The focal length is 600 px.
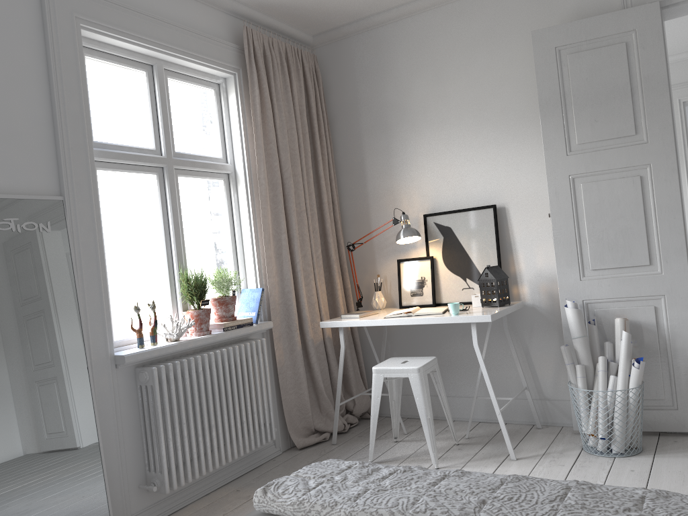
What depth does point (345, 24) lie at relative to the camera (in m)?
4.18

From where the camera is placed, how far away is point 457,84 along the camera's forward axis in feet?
12.7

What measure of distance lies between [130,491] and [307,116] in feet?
8.60

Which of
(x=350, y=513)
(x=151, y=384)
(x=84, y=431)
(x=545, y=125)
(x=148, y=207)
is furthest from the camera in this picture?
(x=545, y=125)

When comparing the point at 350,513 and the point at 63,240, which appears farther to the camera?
the point at 63,240

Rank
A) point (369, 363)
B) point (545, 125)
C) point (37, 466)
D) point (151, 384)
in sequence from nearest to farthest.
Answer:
point (37, 466)
point (151, 384)
point (545, 125)
point (369, 363)

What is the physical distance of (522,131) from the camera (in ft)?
12.0

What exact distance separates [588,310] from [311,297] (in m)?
1.69

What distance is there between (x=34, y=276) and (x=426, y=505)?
1.90 m

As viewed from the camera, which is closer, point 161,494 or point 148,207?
point 161,494

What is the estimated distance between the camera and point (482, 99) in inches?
149

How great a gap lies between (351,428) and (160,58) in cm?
261

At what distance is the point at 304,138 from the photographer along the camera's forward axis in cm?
408

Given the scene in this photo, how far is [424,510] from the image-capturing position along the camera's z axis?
1.26 metres

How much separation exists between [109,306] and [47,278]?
17.5 inches

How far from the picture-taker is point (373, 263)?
4.26 metres

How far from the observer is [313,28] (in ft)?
13.8

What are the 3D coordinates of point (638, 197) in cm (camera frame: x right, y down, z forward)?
(162, -32, 327)

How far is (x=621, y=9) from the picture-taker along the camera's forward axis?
332 centimetres

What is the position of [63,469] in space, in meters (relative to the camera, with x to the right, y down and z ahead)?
(-1.13, 0.86, 2.40)

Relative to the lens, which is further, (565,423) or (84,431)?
(565,423)

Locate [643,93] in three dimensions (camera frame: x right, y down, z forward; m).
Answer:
(1.63, -0.88, 3.24)

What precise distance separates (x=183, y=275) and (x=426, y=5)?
235 cm
